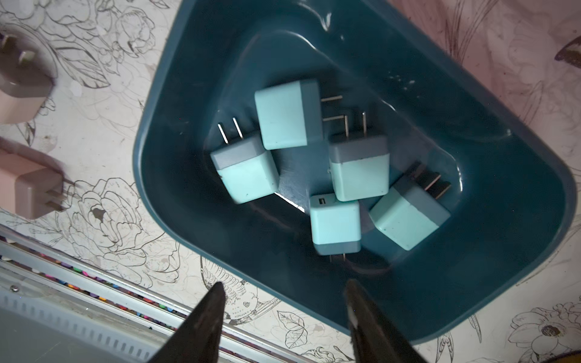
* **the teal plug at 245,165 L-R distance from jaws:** left 0.033 m
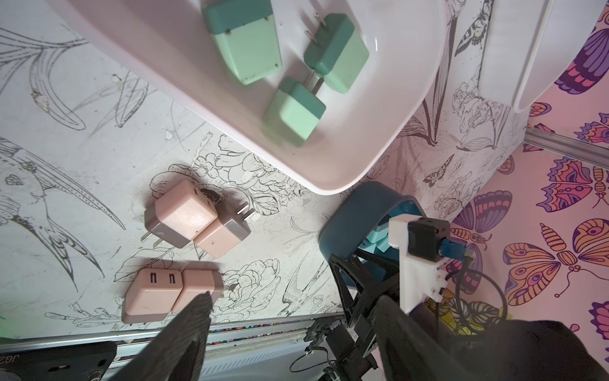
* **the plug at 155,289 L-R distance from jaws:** left 0.134 m
